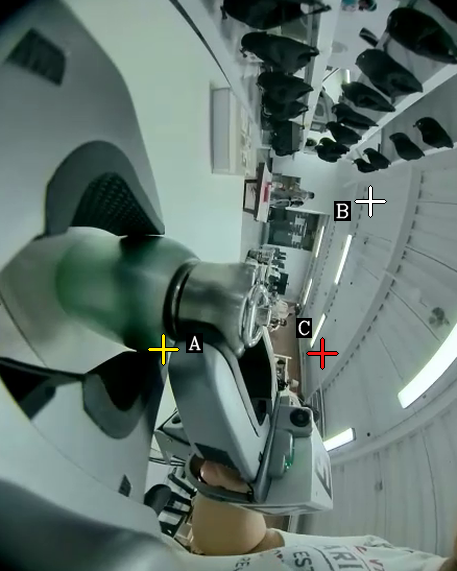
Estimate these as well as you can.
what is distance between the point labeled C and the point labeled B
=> 4.2 m
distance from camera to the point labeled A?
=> 0.1 m
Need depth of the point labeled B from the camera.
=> 2.5 m
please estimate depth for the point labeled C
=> 3.9 m
